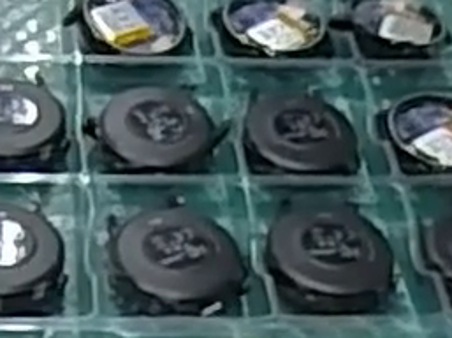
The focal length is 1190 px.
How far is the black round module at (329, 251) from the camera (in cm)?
41.3
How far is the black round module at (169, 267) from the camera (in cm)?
40.5
